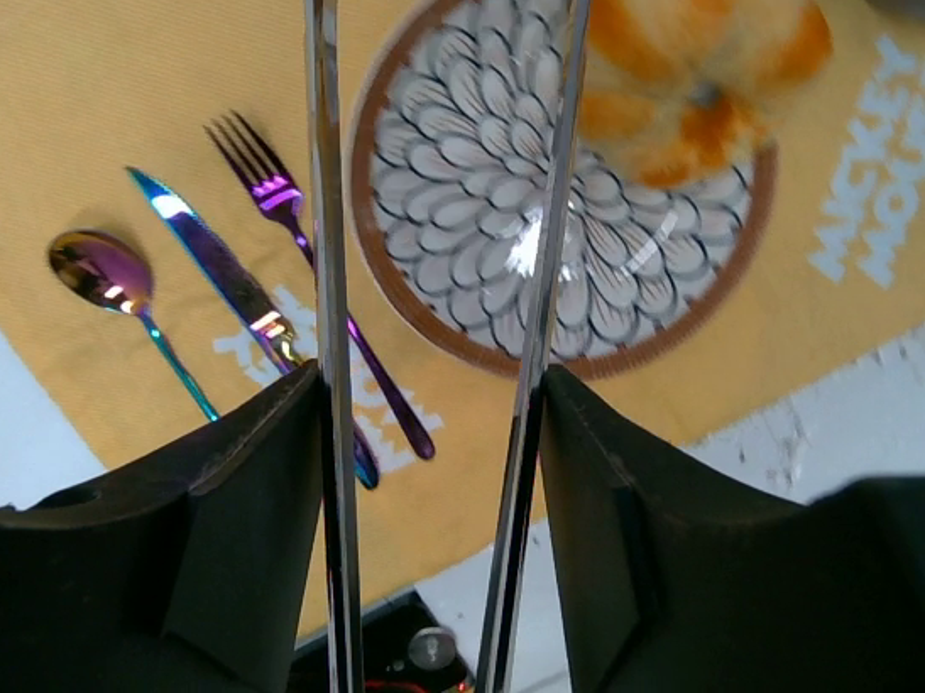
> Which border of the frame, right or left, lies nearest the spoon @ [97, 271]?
left
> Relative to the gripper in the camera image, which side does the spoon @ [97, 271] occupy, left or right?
left
